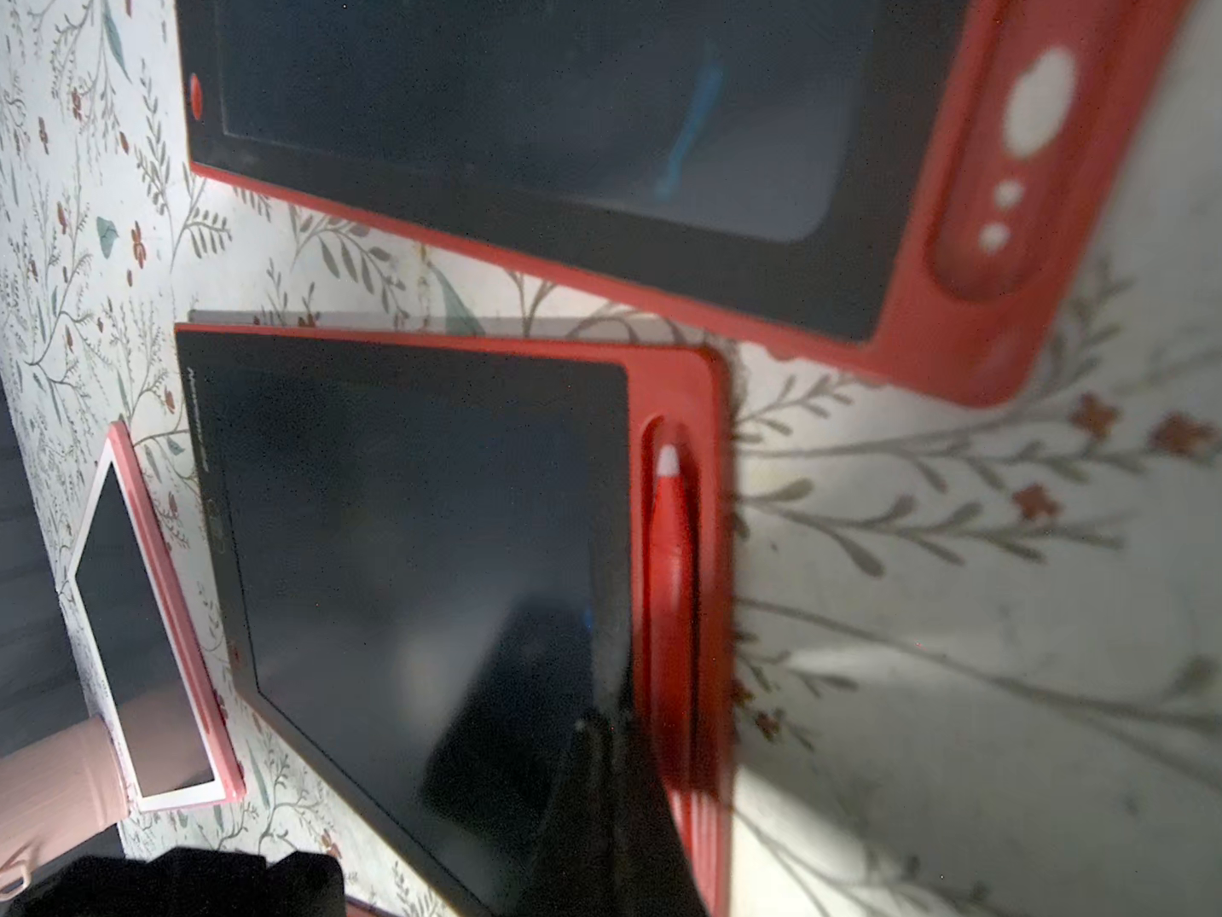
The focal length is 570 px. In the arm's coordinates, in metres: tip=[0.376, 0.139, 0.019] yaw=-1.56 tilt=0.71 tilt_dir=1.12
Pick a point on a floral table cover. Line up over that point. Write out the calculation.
Floral table cover: pixel (1098, 621)
Going straight down, the gripper lands at: (627, 737)
Offset right in the image ≈ 0.057 m
Offset up in the image ≈ 0.036 m
Image right, in the arm's axes = (cos(yaw), sin(yaw)) = (cos(-1.56), sin(-1.56)) = (0.011, -1.000)
Image up, in the arm's axes = (-sin(yaw), cos(yaw)) = (1.000, 0.011)
Move = offset right × image right + offset up × image up = 0.057 × (0.011, -1.000) + 0.036 × (1.000, 0.011) = (0.037, -0.057) m
Target = tip + move = (0.376, 0.139) + (0.037, -0.057) = (0.413, 0.082) m
Length of the move = √(0.037² + (-0.057)²) = 0.068 m
Already lined up (within 0.02 m)? 0.068 ≥ 0.02, so no
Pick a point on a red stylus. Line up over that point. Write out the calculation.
Red stylus: pixel (672, 600)
Going straight down, the gripper lands at: (627, 737)
Offset right in the image ≈ 0.008 m
Offset up in the image ≈ 0.026 m
Image right, in the arm's axes = (cos(yaw), sin(yaw)) = (cos(-1.56), sin(-1.56)) = (0.011, -1.000)
Image up, in the arm's axes = (-sin(yaw), cos(yaw)) = (1.000, 0.011)
Move = offset right × image right + offset up × image up = 0.008 × (0.011, -1.000) + 0.026 × (1.000, 0.011) = (0.026, -0.008) m
Target = tip + move = (0.376, 0.139) + (0.026, -0.008) = (0.402, 0.131) m
Length of the move = √(0.026² + (-0.008)²) = 0.027 m
Already lined up (within 0.02 m)? 0.027 ≥ 0.02, so no
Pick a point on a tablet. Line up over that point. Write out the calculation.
Tablet: pixel (155, 695)
Going straight down, the gripper lands at: (627, 737)
Offset right in the image ≈ -0.345 m
Offset up in the image ≈ -0.141 m, ignoring height (the point only appears above the landing spot because of the viewpoint)
Image right, in the arm's axes = (cos(yaw), sin(yaw)) = (cos(-1.56), sin(-1.56)) = (0.011, -1.000)
Image up, in the arm's axes = (-sin(yaw), cos(yaw)) = (1.000, 0.011)
Move = offset right × image right + offset up × image up = -0.345 × (0.011, -1.000) + (-0.141) × (1.000, 0.011) = (-0.145, 0.343) m
Target = tip + move = (0.376, 0.139) + (-0.145, 0.343) = (0.231, 0.482) m
Length of the move = √((-0.145)² + 0.343²) = 0.372 m
Already lined up (within 0.02 m)? 0.372 ≥ 0.02, so no
